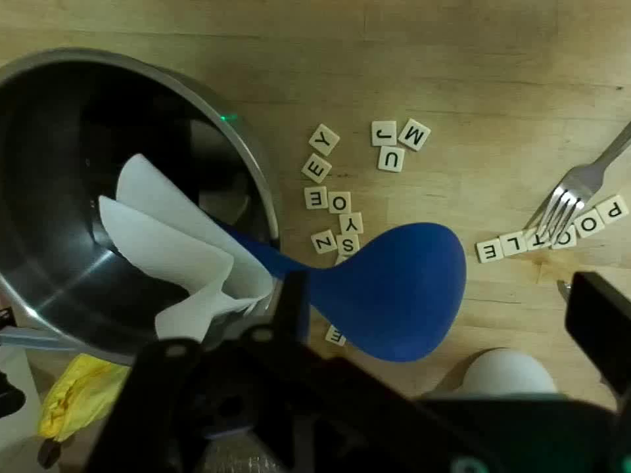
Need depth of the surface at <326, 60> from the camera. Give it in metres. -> Around 0.356 metres.
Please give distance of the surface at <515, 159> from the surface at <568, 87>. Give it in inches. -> approx 2.4 inches
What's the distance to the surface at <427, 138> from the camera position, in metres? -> Estimated at 0.364 metres.
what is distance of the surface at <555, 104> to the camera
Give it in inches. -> It's roughly 13.3 inches from the lens.
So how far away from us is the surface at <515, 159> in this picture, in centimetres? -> Around 35.8 centimetres.
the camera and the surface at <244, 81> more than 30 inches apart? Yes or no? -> no
